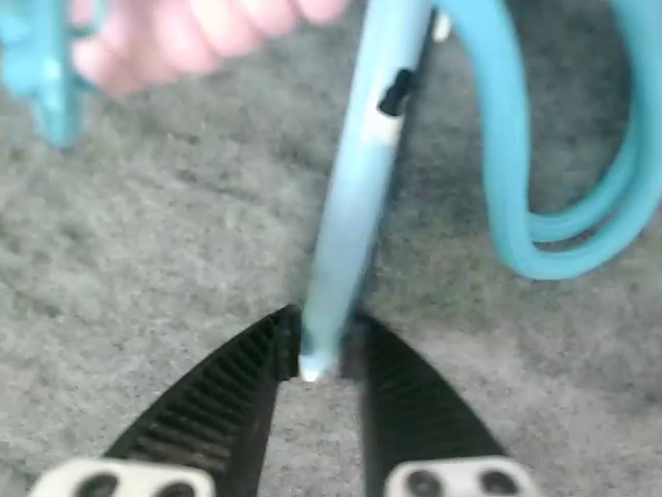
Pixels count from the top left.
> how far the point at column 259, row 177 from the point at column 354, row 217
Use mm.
22 mm
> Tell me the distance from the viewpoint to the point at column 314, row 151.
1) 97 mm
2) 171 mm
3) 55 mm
1
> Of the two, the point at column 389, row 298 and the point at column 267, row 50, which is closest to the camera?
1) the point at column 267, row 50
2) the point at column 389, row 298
1
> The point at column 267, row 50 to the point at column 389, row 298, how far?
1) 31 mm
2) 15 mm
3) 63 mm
3
